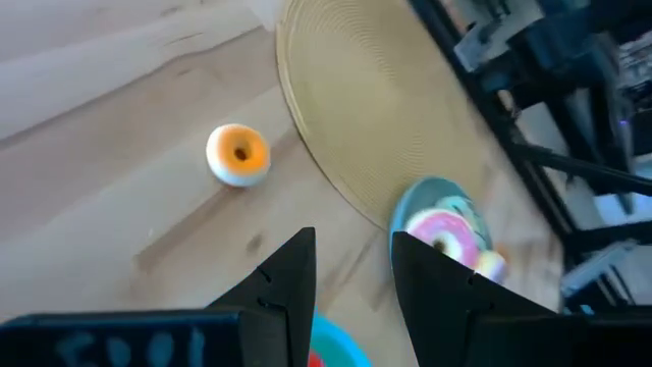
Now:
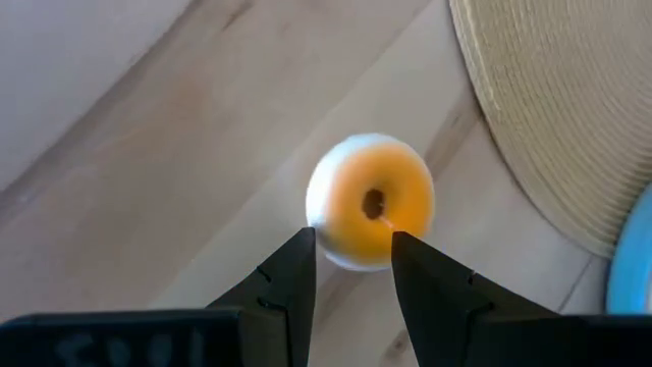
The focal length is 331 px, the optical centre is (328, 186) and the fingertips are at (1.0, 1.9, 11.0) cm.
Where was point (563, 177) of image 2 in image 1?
[354, 179]
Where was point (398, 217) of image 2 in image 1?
[253, 161]
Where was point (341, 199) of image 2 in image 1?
[223, 147]
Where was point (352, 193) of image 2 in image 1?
[228, 146]
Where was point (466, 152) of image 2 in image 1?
[292, 156]
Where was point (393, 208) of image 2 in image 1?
[250, 157]
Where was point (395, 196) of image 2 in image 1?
[249, 152]
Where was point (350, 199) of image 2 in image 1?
[228, 148]
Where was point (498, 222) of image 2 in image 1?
[316, 195]
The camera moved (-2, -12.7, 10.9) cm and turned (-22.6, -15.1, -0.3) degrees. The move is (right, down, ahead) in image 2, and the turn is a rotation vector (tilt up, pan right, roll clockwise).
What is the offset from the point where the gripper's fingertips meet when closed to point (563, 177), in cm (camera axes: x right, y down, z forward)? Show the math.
In image 1: (354, 179)
Lens distortion: small
With the camera's turn undone = (354, 179) rotated by (22.6, 15.1, 0.3) degrees = (455, 35)
Disparity in y = 35 - 177 = -142 px
Pixels from centre = 35 - 186 = -151 px
Depth = (focal length * move down - pixels from centre * move ahead) / disparity = (331 * (-12.7) - (-151) * 10.9) / (-142) = (-4203.7 - (-1645.9)) / (-142) = -2557.8 / (-142) = 18.0 cm
Right of the camera: about 13.0 cm
Down from the camera: about -0.4 cm
Offset = (right, down, depth) - fingertips = (13.0, -0.4, 18.0) - (1.0, 1.9, 11.0) = (12.0, -2.3, 7.0) cm
Would closing now pinch that exact spot? no
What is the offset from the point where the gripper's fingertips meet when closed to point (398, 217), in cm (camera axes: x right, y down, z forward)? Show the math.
In image 1: (253, 161)
Lens distortion: small
With the camera's turn undone = (253, 161) rotated by (22.6, 15.1, 0.3) degrees = (340, 20)
Disparity in y = 20 - 217 = -197 px
Pixels from centre = 20 - 186 = -166 px
Depth = (focal length * move down - pixels from centre * move ahead) / disparity = (331 * (-12.7) - (-166) * 10.9) / (-197) = (-4203.7 - (-1809.4)) / (-197) = -2394.3 / (-197) = 12.2 cm
Right of the camera = (x - centre x) * depth / focal length = (398 - 328) * 12.2 / 331 = 2.6 cm
Down from the camera = (y - centre y) * depth / focal length = (217 - 186) * 12.2 / 331 = 1.1 cm
Offset = (right, down, depth) - fingertips = (2.6, 1.1, 12.2) - (1.0, 1.9, 11.0) = (1.6, -0.8, 1.2) cm
Would closing now pinch that exact spot? maybe
